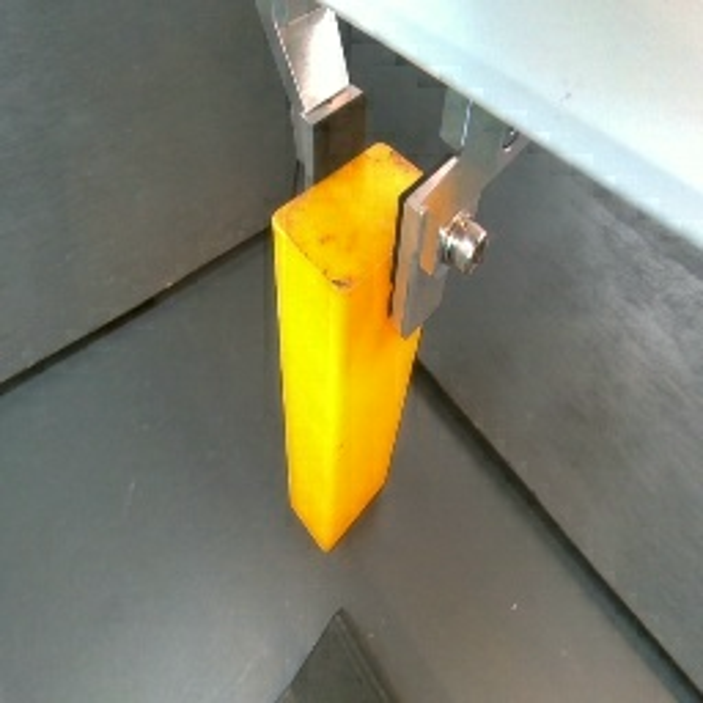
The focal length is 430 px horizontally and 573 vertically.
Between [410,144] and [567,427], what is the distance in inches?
6.69

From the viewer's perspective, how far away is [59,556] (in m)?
0.22

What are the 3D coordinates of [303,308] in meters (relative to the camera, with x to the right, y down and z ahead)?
(-0.014, -0.012, 0.149)

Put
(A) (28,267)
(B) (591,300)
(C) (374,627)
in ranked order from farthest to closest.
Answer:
(A) (28,267) → (B) (591,300) → (C) (374,627)

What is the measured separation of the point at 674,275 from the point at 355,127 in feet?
0.60

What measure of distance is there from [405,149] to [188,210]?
0.515ft

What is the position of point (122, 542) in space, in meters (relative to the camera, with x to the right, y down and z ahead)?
(-0.117, 0.075, 0.226)

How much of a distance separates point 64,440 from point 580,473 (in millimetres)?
293

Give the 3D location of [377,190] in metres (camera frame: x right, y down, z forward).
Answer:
(0.012, -0.043, 0.149)

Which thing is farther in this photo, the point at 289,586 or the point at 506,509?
the point at 506,509

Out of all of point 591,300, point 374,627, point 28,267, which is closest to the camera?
point 374,627

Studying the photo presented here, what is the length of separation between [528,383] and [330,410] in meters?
0.14

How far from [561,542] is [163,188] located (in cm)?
30.4

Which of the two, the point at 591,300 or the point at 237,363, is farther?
the point at 237,363

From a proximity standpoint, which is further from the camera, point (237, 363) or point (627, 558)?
point (237, 363)

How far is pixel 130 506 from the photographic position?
0.770 ft

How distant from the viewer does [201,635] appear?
0.21 meters

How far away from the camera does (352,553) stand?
231 mm

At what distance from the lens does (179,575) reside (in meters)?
0.22

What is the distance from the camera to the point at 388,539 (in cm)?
23.6

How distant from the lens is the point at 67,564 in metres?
0.22

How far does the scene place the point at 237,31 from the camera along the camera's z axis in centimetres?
31.5

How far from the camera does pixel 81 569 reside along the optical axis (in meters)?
0.22
